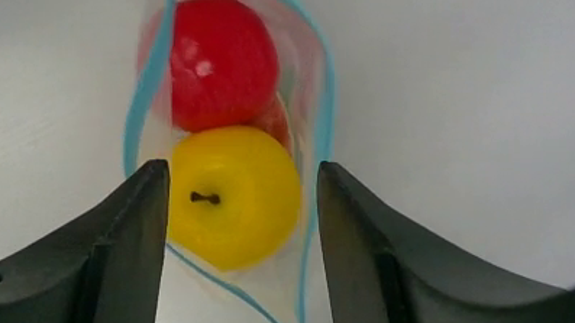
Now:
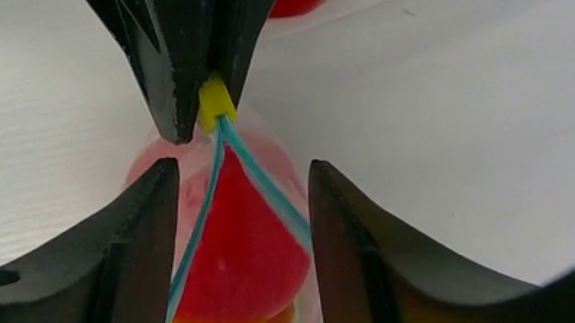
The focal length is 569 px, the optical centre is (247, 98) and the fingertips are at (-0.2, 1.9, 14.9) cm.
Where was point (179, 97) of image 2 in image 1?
out of view
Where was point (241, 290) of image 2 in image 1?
[230, 84]
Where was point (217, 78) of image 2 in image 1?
out of view
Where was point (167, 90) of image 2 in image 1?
out of view
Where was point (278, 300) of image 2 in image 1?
[265, 86]
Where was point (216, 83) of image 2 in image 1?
out of view
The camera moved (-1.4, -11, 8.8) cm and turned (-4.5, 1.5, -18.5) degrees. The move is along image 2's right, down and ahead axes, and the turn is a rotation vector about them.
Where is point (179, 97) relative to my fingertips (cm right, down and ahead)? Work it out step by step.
Match in image 1: out of view, so can't triangulate
Estimated depth ≈ 14.3 cm
Right of the camera = (x − centre x) × depth ÷ focal length = (179 − 247) × 14.3 ÷ 569 = -1.7 cm
Down from the camera = (y − centre y) × depth ÷ focal length = (97 − 98) × 14.3 ÷ 569 = 0.0 cm
From the fingertips = (right, down, depth) − fingertips = (-1.7, 0.0, 14.3) − (-0.2, 1.9, 14.9) = (-1.5, -1.9, -0.6) cm
Between the fingers? maybe
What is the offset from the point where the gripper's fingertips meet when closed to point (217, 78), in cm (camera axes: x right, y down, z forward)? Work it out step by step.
Match in image 1: out of view, so can't triangulate
Estimated depth ≈ 14.7 cm
Right of the camera = (x − centre x) × depth ÷ focal length = (217 − 247) × 14.7 ÷ 569 = -0.8 cm
Down from the camera = (y − centre y) × depth ÷ focal length = (78 − 98) × 14.7 ÷ 569 = -0.5 cm
From the fingertips = (right, down, depth) − fingertips = (-0.8, -0.5, 14.7) − (-0.2, 1.9, 14.9) = (-0.6, -2.4, -0.2) cm
Between the fingers? no
